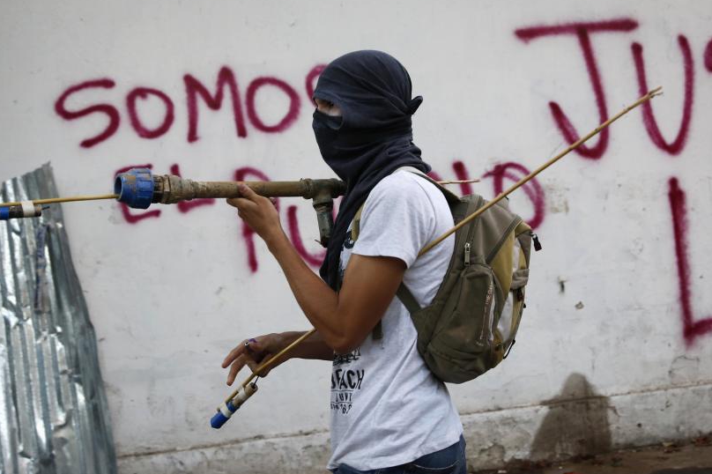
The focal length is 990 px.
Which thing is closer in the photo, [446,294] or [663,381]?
[446,294]

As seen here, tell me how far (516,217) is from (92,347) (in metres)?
2.50

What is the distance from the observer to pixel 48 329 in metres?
4.00

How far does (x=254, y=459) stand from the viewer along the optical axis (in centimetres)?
431

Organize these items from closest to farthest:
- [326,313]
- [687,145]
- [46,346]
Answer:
[326,313] < [46,346] < [687,145]

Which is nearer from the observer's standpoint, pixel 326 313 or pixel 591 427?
pixel 326 313

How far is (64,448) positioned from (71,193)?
106cm

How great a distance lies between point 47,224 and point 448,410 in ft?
7.99

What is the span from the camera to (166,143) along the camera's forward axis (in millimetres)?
4247

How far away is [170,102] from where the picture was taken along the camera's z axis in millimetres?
4250

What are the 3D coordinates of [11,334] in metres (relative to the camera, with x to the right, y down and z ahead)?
(-1.37, 0.39, 3.92)

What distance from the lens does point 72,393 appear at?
405cm

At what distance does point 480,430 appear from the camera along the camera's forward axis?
178 inches

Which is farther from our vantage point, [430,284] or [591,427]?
[591,427]

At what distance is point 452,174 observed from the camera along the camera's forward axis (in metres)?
4.52

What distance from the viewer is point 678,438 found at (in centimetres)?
475

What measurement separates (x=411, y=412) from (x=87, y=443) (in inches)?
94.0

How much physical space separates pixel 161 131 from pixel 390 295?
96.5 inches

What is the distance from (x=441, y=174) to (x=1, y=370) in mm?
2064

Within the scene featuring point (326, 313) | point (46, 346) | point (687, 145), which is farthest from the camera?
point (687, 145)

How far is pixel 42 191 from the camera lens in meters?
4.09

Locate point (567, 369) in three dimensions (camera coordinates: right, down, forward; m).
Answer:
(0.99, 0.62, 4.63)

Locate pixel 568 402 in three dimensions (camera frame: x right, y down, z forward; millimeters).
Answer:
(1002, 778, 4630)
